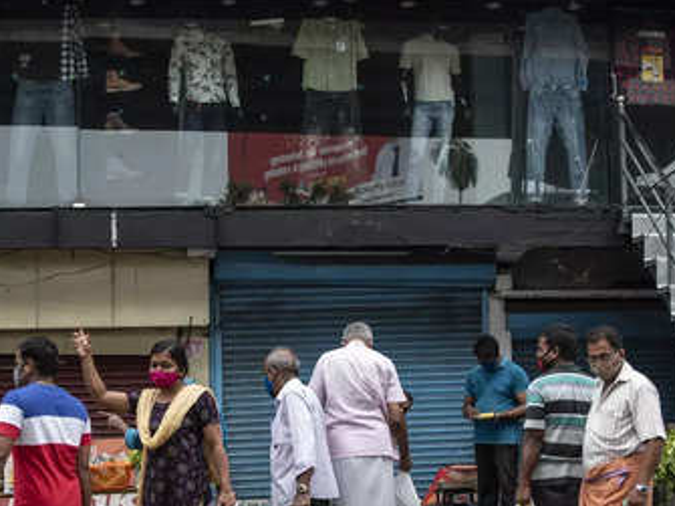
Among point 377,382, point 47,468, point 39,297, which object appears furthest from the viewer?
point 39,297

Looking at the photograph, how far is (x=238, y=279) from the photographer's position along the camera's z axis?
11.5 m

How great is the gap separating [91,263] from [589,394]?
18.9 feet

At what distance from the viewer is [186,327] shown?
1131 centimetres

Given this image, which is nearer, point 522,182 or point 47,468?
point 47,468

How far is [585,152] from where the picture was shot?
39.8 ft

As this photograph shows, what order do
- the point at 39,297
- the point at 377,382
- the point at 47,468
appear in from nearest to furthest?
1. the point at 47,468
2. the point at 377,382
3. the point at 39,297

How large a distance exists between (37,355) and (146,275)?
5006mm

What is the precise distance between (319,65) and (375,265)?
7.40 ft

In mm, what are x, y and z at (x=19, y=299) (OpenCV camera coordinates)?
(-3268, 470, 11042)

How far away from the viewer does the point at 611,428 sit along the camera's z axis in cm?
679

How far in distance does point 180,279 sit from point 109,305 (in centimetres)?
78

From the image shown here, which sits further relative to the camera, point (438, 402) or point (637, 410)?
point (438, 402)

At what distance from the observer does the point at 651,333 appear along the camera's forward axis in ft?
40.2

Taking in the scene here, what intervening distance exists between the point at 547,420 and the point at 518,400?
2552 millimetres

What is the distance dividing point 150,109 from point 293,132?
154 cm

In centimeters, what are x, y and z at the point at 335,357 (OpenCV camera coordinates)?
(-2, 72, 750)

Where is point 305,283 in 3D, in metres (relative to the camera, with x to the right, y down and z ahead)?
(-0.35, 0.32, 11.65)

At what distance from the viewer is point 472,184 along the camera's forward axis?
11.9 m

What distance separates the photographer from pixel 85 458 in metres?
6.29

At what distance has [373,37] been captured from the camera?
1228cm

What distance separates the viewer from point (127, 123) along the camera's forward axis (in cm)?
1157

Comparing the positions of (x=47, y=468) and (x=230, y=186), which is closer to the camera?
(x=47, y=468)
